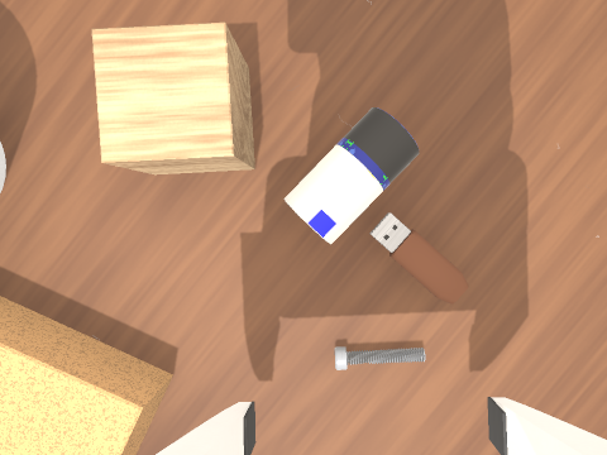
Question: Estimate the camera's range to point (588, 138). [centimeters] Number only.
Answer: 16.8

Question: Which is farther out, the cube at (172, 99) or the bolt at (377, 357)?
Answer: bolt

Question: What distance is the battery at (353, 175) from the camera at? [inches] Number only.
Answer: 5.8

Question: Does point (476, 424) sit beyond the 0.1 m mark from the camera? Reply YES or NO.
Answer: YES.

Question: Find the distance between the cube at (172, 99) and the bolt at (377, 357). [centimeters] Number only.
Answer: 12.5

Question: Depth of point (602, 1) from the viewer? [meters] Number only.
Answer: 0.165

